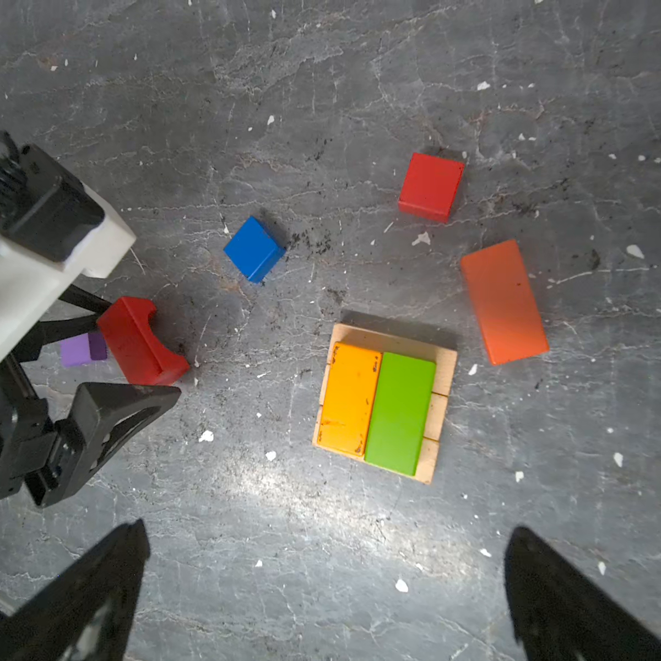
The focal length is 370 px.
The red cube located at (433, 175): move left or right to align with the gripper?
left
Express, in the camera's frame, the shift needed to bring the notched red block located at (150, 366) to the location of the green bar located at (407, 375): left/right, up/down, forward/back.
16.3 cm right, 0.1 cm down, 4.7 cm back
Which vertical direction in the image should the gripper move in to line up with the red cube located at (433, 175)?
up
